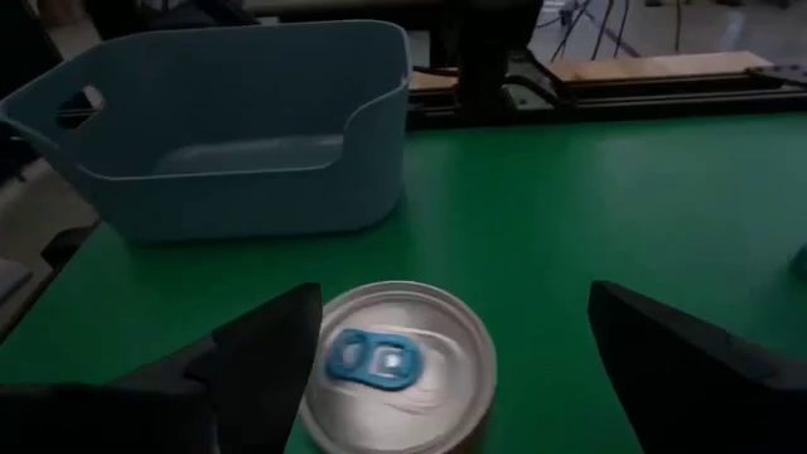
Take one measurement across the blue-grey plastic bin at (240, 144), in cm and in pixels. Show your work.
Actual span ≈ 23.8 cm
Edges: (33, 144), (403, 122)
Span in pixels = sqrt((403 - 33)^2 + (144 - 122)^2) = 371 px
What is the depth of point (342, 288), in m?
0.302
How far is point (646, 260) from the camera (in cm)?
30.5
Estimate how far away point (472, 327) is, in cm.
11.4
